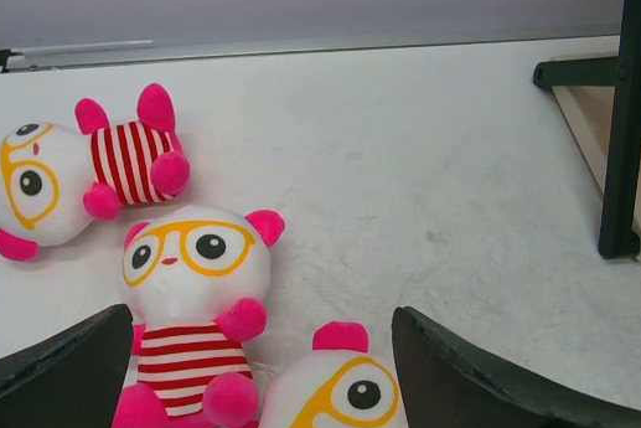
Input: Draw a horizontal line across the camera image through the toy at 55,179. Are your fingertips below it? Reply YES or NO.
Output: YES.
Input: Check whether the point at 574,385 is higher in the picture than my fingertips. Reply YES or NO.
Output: NO.
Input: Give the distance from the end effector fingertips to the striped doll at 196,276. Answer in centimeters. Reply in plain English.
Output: The straight-line distance between the gripper tips and the striped doll at 196,276 is 21.2 centimeters.
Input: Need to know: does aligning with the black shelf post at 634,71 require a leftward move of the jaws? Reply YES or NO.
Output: NO
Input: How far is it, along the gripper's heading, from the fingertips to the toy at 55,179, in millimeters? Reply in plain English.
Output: For the fingertips to be even with the toy at 55,179, the arm must advance 231 millimeters.
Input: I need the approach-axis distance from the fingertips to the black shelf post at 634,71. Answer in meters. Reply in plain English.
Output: The approach depth from the fingertips to the black shelf post at 634,71 is about 0.283 meters.
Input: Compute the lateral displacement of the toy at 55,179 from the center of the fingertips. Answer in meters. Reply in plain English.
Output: The left/right displacement of the toy at 55,179 relative to the tool tip is 0.191 meters left.
